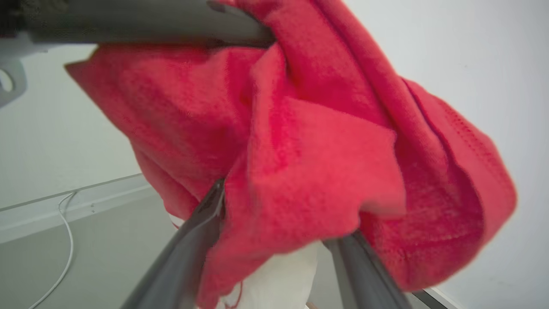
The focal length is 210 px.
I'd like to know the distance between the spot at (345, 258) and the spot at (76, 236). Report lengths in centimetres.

73.4 cm

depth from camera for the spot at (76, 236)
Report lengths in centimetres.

53.8 cm

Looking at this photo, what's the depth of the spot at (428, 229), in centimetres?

9.0 cm

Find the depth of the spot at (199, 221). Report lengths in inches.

3.1 in

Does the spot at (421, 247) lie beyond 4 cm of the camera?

yep

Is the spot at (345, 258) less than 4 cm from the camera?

nope

